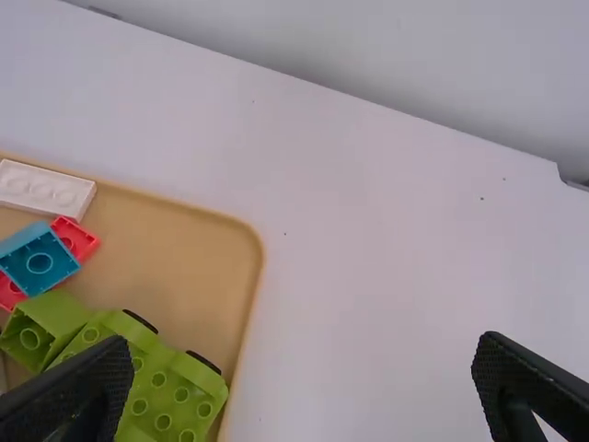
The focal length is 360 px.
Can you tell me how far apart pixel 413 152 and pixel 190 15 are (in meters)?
0.281

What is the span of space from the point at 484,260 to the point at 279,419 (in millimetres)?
233

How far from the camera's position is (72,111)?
308mm

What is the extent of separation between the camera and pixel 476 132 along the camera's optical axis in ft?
1.454

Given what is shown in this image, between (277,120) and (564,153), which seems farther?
(564,153)

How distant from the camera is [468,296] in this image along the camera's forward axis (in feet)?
1.032

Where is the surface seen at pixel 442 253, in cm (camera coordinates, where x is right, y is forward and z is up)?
(12.8, 32.9, -2.7)

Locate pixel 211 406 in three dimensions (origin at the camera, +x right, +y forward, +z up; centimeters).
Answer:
(-5.4, 20.9, -10.7)

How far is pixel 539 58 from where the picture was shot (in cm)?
35.4

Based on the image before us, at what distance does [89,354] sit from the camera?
7.9 centimetres

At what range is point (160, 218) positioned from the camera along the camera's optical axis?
27.8 cm

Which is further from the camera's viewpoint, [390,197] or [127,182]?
[390,197]

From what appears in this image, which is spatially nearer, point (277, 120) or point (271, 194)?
point (271, 194)

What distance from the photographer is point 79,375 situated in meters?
0.073

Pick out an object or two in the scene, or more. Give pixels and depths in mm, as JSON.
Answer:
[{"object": "blue block", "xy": [39, 261], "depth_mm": 214}, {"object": "white block", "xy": [44, 190], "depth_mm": 254}]

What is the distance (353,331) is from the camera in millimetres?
276

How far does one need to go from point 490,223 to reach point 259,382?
27.2cm

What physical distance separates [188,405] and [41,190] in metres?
0.183
